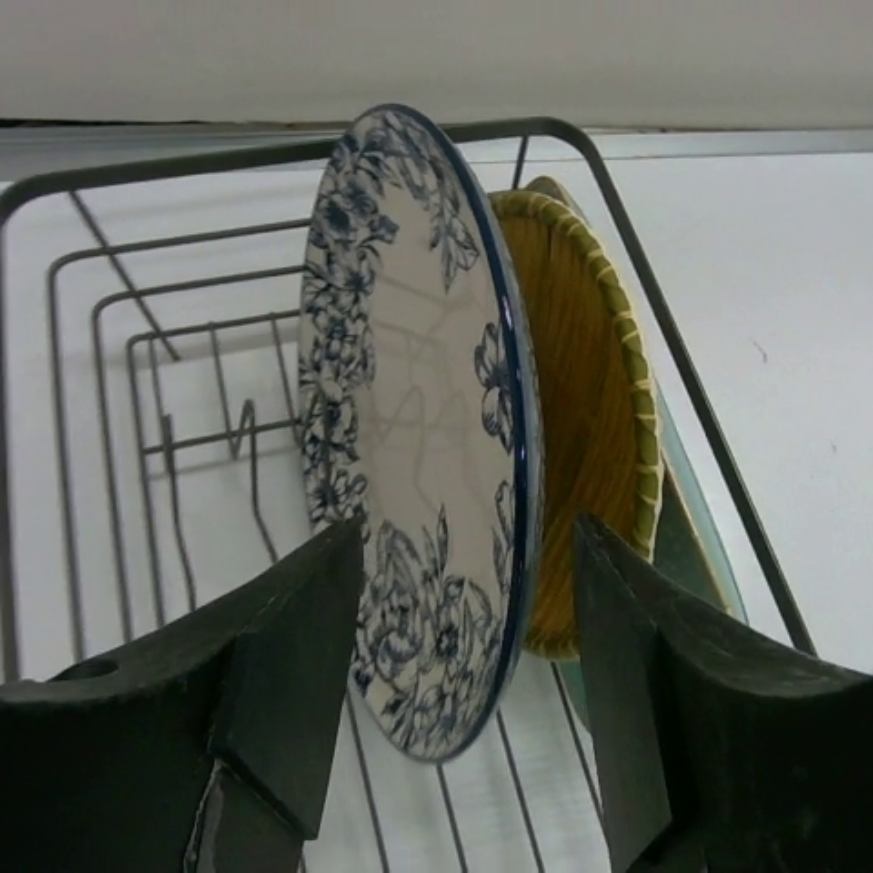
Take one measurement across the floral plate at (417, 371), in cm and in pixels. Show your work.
Physical size ≈ 19.5 cm
Opposite edges: (397, 107), (444, 758)
Size in the image = sqrt((444 - 397)^2 + (758 - 107)^2) = 653 px
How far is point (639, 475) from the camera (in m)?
0.208
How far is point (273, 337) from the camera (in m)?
0.384
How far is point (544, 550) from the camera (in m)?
0.255
